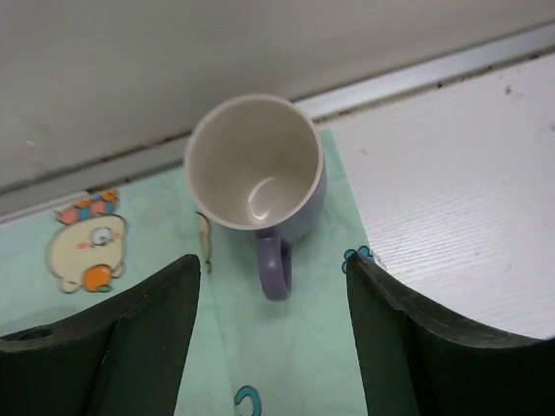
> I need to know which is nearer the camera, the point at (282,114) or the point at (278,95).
The point at (282,114)
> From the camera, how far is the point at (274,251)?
21.7 centimeters
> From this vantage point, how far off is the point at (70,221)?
33.8 centimeters
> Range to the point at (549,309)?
26.2 centimeters
